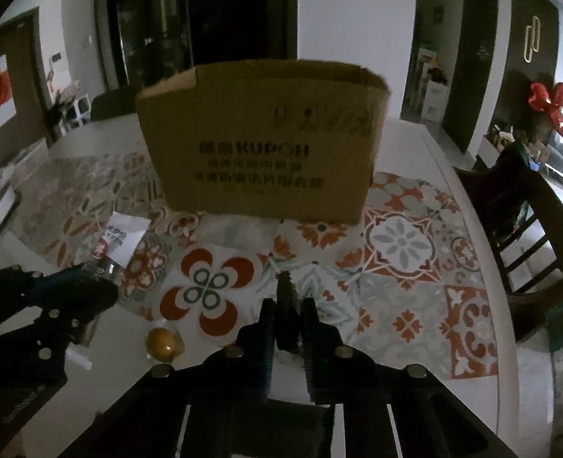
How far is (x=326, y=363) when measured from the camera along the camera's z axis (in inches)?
2.83

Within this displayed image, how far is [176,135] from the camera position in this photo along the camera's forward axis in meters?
0.202

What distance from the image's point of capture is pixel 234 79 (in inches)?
10.96

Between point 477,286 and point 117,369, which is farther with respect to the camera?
point 477,286

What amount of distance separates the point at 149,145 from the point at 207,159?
68 millimetres

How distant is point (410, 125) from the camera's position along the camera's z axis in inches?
19.48

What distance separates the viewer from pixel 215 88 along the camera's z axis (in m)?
0.165

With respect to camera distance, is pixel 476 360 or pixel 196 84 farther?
pixel 196 84

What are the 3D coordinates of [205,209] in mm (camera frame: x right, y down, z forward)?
(-89, -24, 273)

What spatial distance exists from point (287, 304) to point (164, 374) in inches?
2.54

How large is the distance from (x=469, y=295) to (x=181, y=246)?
0.308 metres

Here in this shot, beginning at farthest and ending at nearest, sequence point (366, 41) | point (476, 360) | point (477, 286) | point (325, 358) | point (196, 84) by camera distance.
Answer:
point (366, 41) → point (196, 84) → point (477, 286) → point (476, 360) → point (325, 358)

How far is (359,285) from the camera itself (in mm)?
207

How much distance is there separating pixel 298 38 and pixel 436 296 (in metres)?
1.322

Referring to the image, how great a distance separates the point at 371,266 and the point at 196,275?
167mm

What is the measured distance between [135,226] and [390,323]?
205 millimetres

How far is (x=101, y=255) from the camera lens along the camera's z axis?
0.117 metres

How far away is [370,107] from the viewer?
0.522 feet

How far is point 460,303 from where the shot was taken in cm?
18.2

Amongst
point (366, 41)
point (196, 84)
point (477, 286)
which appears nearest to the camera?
point (477, 286)

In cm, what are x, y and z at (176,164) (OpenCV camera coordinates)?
(-10.8, -6.7, 22.8)

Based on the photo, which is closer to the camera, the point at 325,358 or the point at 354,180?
the point at 325,358

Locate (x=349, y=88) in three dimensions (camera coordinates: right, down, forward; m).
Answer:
(0.048, -0.103, 0.152)
